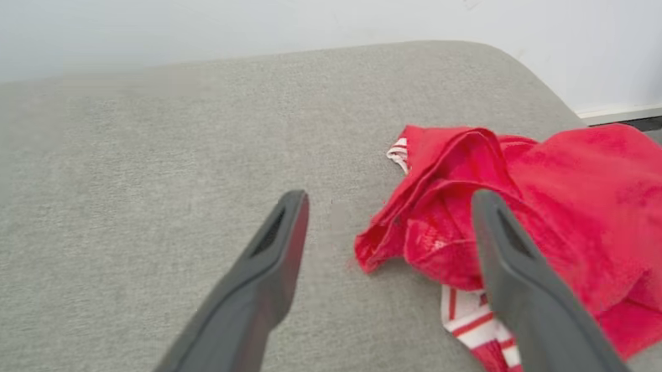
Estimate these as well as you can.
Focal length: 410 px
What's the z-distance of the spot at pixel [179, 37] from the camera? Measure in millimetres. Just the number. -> 603
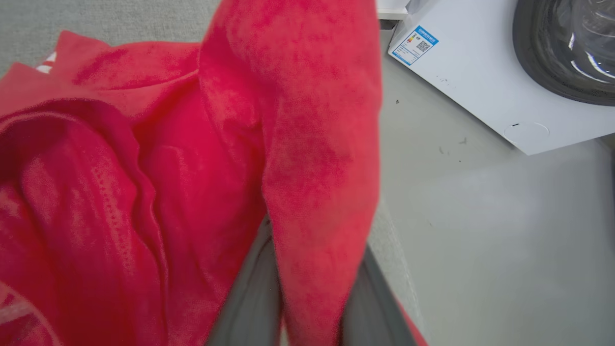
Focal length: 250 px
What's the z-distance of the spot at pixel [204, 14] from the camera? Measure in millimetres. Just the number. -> 179
